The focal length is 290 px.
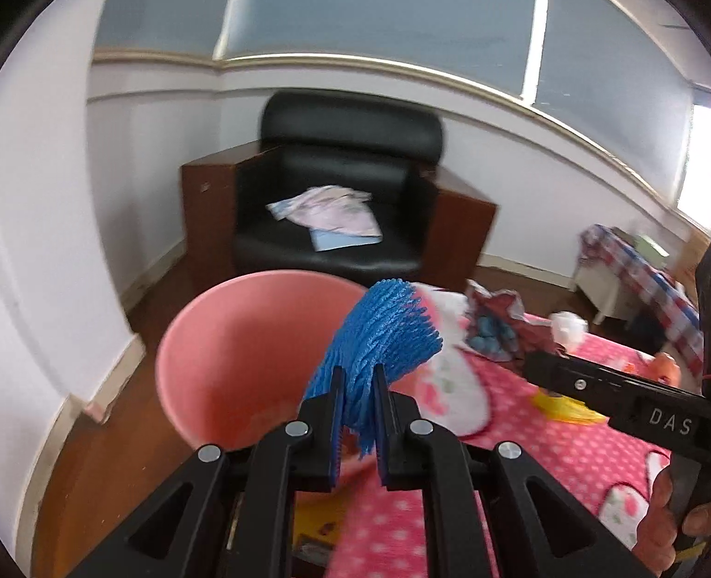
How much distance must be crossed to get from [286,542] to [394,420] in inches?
1.98

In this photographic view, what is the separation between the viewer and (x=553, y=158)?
1.20 metres

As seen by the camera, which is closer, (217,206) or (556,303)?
(217,206)

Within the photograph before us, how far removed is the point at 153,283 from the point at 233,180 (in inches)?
28.17

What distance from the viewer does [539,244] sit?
1.52 m

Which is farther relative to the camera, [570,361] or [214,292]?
[214,292]

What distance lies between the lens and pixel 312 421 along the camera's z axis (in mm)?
84

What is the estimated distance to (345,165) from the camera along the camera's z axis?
3.605 feet

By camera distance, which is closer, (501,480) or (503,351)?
(501,480)

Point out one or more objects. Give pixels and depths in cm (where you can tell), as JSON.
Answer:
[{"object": "black armchair", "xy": [342, 205], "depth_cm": 90.3}, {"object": "wrapper", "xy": [495, 321], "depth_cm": 14.1}, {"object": "pink bin", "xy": [240, 354], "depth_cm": 30.6}, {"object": "blue foam fruit net", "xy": [384, 330]}]

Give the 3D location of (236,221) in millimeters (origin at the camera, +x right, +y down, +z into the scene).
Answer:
(-341, -197, 760)

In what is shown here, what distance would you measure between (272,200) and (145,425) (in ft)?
2.72

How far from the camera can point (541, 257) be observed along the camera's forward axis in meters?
1.56

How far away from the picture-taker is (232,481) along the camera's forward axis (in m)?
0.06

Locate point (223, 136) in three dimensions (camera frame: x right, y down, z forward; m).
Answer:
(-0.711, -0.828, 1.271)

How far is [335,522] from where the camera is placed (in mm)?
279

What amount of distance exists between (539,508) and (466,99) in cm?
150.0

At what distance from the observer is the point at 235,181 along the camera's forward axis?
0.69m
